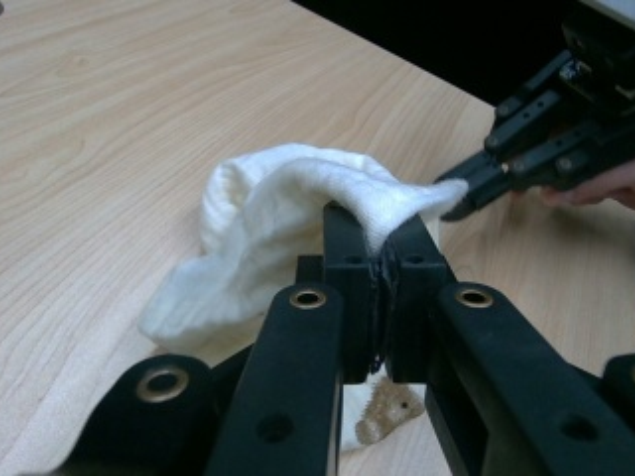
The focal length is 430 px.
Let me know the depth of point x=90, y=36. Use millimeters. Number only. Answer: 333
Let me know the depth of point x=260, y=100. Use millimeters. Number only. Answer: 332
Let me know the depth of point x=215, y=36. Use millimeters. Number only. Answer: 378
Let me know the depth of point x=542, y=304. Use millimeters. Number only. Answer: 264
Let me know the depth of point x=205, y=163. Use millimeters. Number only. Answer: 273
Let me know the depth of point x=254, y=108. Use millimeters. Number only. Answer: 324
